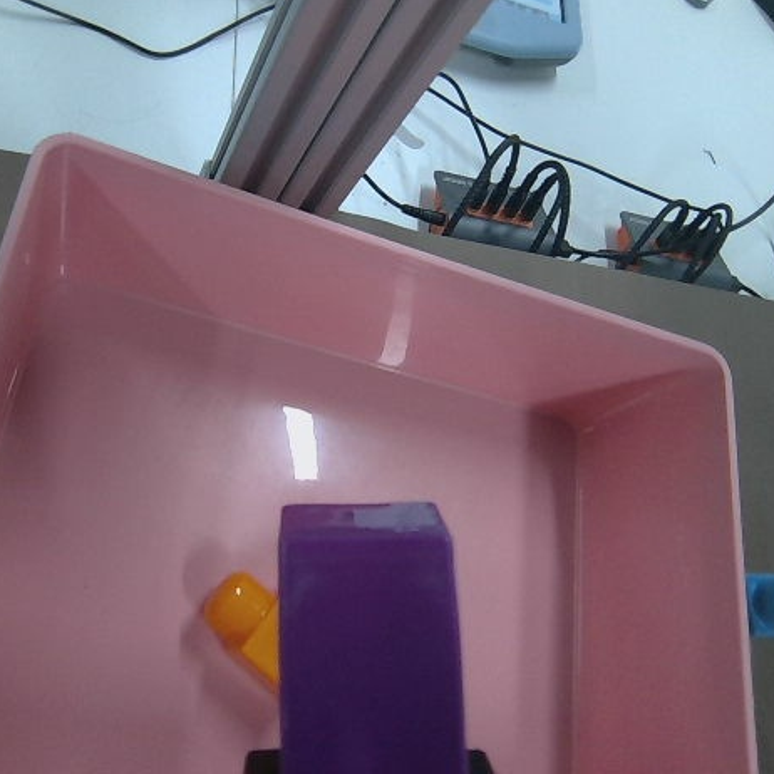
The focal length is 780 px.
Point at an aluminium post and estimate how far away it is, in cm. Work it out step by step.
Location: (329, 86)
Edge pixels: (274, 9), (410, 111)
Span in the image = √((410 - 274)² + (111 - 9)²) = 170 px
Actual span ≈ 6.6 cm
Distance = focal length · actual span / span in the image = 780 · 6.6 / 170 = 30.3 cm
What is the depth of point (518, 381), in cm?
41.6
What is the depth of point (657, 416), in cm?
39.8
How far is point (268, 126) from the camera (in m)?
0.323
